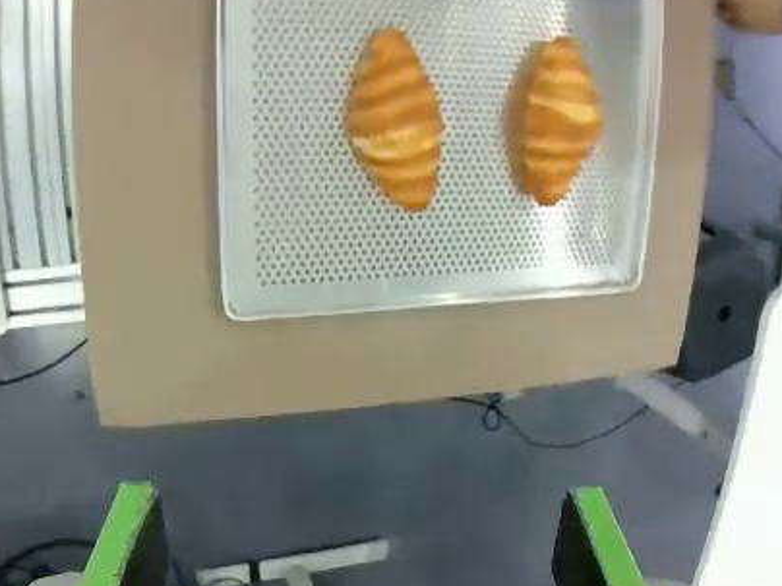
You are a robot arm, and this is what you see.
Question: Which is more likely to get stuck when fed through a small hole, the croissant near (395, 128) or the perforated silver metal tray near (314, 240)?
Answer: the perforated silver metal tray

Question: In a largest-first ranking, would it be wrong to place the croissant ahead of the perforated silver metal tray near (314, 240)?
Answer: yes

